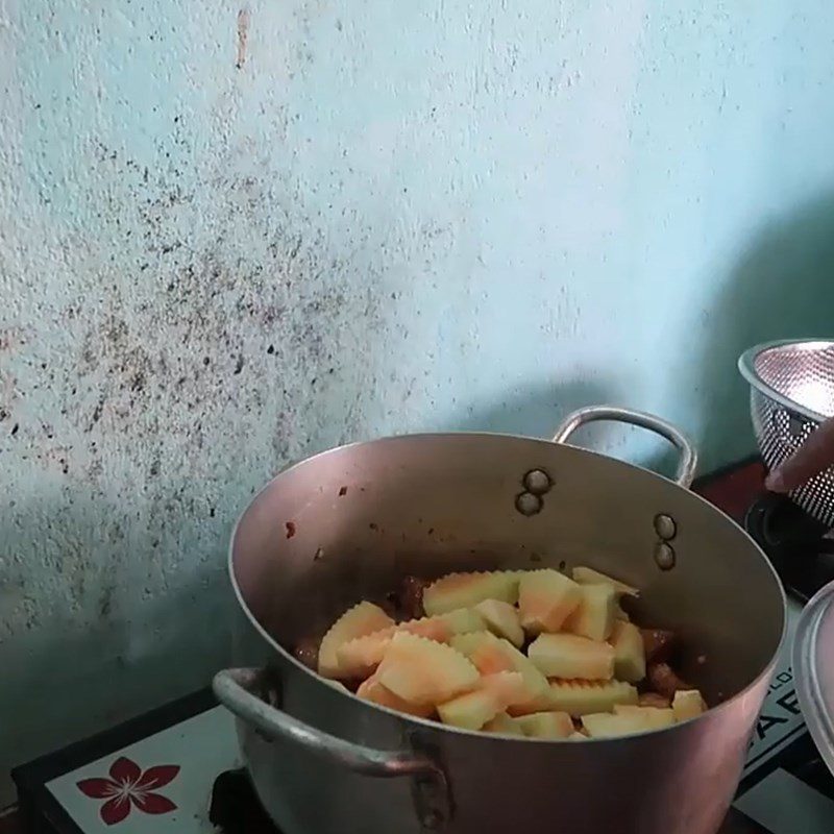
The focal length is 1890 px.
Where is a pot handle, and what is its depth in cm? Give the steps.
Pixel: (308, 735)
Opposite edges: (212, 687), (443, 779)
Apparent span = sqrt((443 - 212)^2 + (779 - 687)^2) = 249 px
Real span: about 10.4 cm
Depth = focal length * real span / apparent span = 1890 * 10.4 / 249 = 78.9 cm
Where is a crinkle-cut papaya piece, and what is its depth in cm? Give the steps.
Pixel: (425, 670)
Opposite edges: (383, 661), (477, 681)
Apparent span = sqrt((477 - 383)^2 + (681 - 661)^2) = 96 px
Real span: about 4.5 cm
Depth = focal length * real span / apparent span = 1890 * 4.5 / 96 = 88.6 cm
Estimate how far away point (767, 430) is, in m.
1.170
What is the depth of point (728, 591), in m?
0.999
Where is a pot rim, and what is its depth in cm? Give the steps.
Pixel: (472, 732)
Opposite edges: (230, 553), (785, 628)
Apparent span = sqrt((785 - 230)^2 + (628 - 553)^2) = 560 px
Real span: about 25.2 cm
Depth = focal length * real span / apparent span = 1890 * 25.2 / 560 = 85.0 cm
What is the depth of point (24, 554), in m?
0.941
